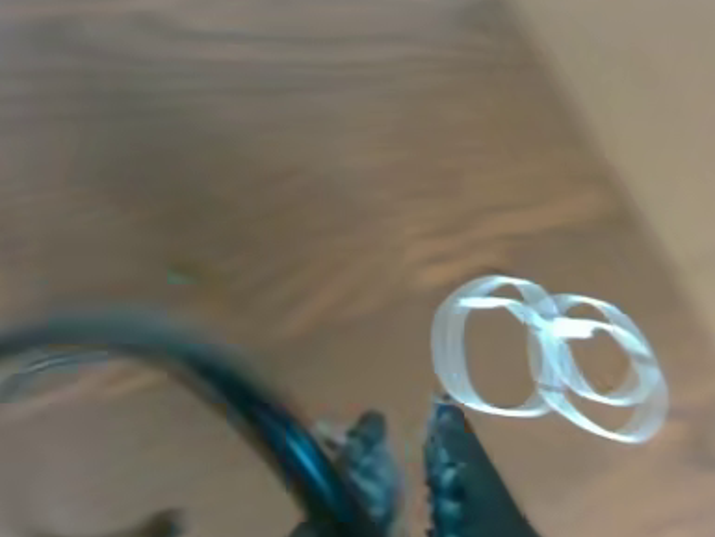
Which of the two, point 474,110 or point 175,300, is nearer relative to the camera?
point 175,300

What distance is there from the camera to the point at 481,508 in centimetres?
6.9

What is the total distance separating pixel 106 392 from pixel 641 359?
416 mm

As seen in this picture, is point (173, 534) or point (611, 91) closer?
point (173, 534)

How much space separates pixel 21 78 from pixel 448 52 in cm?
37.0

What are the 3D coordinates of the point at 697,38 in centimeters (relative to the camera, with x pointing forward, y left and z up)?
(49.5, -29.4, 19.9)

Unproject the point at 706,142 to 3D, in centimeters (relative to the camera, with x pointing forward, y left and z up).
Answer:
(51.1, -31.1, 11.2)

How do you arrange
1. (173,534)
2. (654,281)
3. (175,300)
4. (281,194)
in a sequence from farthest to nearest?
1. (654,281)
2. (281,194)
3. (175,300)
4. (173,534)

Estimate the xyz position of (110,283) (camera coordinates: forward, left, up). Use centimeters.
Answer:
(39.6, 15.7, -0.9)

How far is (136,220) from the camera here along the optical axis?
42.0 cm

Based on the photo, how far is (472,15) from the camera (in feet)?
2.066

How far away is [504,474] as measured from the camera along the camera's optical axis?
1.382ft

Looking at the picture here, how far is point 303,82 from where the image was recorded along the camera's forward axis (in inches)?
20.31

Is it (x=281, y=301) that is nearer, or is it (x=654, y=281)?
(x=281, y=301)

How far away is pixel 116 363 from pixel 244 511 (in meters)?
0.118

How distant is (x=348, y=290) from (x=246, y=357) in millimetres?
90

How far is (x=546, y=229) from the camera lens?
534 mm

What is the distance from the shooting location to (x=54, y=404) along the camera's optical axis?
1.175 feet

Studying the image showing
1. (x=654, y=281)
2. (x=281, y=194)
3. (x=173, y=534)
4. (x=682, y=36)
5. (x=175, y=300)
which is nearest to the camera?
(x=173, y=534)

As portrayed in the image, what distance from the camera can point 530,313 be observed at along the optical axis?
489 millimetres

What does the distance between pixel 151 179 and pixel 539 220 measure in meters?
0.327

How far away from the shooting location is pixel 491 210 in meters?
0.523

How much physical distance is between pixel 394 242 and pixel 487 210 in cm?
10.0
